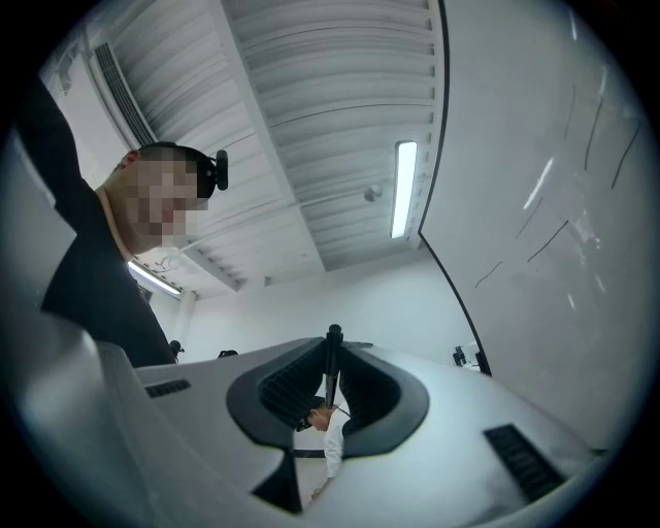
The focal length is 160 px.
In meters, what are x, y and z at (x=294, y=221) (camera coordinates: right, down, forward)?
(-0.489, -0.540, 2.011)

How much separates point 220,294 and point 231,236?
6.297ft

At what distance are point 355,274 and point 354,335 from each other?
105.9 cm

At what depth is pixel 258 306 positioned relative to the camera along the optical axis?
2761mm

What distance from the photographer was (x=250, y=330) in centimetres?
251.0

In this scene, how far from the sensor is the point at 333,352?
0.102 meters

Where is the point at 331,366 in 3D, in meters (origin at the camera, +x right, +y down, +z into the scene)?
(0.000, 0.078, 0.103)

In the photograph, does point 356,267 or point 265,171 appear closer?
point 265,171

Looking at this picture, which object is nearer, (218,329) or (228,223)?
(228,223)

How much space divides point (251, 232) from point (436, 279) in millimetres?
3095

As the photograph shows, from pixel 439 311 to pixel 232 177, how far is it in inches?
132.20

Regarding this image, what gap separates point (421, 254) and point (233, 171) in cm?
323.2

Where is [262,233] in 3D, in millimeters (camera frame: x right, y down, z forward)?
(-973, -398, 2086)

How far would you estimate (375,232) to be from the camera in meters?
2.436

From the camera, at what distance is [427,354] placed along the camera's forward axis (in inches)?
72.36

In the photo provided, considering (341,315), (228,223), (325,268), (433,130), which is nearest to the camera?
(433,130)

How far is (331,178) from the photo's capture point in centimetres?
165.3

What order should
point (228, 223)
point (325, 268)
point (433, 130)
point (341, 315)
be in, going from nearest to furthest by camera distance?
1. point (433, 130)
2. point (228, 223)
3. point (341, 315)
4. point (325, 268)

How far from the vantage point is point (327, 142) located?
52.98 inches

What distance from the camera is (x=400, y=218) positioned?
1.786 metres

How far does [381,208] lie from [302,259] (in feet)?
4.912

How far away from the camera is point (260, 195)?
163.7 centimetres
